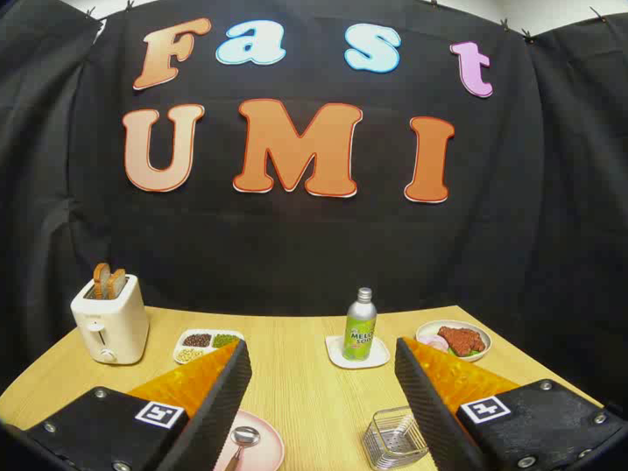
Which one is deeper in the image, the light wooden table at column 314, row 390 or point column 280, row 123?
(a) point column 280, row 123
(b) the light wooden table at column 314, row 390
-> (a)
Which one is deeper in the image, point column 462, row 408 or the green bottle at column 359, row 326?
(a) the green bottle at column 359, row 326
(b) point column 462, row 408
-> (a)
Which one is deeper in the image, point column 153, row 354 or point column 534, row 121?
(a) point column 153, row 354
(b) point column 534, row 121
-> (b)
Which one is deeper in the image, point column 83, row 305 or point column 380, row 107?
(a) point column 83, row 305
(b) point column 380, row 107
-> (b)
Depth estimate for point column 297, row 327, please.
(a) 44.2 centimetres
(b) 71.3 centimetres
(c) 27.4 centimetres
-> (b)
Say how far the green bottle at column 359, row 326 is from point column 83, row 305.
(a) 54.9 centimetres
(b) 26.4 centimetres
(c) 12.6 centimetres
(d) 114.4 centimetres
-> (a)
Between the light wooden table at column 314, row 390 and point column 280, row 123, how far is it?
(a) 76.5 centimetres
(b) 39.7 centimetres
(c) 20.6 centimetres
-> (a)
